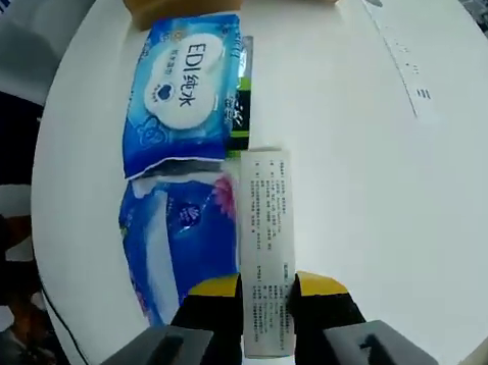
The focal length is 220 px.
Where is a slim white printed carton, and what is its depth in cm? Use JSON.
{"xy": [266, 235], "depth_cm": 10.6}
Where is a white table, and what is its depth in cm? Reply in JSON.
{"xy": [378, 143], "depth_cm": 20.6}
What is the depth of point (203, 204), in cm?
14.0
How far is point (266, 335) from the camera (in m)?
0.09
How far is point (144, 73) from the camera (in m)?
0.18
